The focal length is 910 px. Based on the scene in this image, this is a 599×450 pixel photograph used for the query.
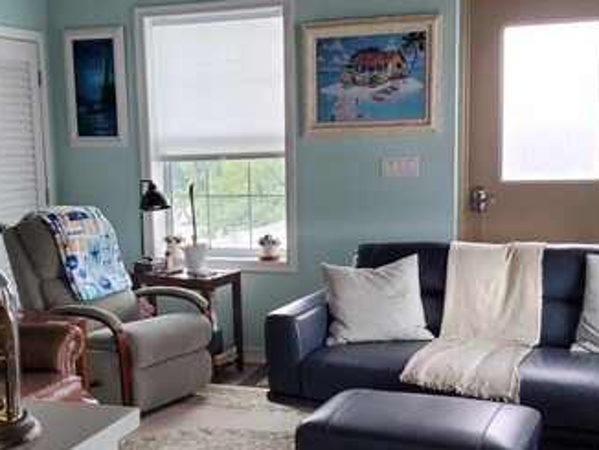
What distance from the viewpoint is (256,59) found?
5.37m

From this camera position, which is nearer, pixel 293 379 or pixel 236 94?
pixel 293 379

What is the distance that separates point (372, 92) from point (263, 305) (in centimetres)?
142

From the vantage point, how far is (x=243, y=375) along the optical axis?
200 inches

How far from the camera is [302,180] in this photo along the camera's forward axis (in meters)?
5.30

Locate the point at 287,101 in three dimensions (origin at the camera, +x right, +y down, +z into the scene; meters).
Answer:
(-0.07, -0.71, 5.28)

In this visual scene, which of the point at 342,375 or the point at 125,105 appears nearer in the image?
the point at 342,375

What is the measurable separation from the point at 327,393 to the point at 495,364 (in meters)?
0.69

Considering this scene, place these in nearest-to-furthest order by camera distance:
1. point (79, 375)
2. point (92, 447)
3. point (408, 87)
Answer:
point (92, 447), point (79, 375), point (408, 87)

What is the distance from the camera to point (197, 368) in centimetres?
450

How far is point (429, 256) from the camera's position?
4331 millimetres

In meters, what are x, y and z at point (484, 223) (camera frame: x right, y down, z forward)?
(1.02, -0.01, 5.14)

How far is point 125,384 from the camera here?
408cm

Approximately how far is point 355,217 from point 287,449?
69.9 inches

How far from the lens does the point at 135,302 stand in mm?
4859

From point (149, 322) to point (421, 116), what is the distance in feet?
6.16

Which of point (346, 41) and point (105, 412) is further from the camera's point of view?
point (346, 41)

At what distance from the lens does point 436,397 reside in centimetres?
318

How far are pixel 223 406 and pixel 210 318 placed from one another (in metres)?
0.51

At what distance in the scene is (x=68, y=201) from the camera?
5.79m

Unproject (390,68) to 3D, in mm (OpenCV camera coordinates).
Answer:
(495, -858, 5067)

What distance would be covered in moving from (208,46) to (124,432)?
14.1 ft

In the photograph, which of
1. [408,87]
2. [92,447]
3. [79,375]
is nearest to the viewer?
[92,447]
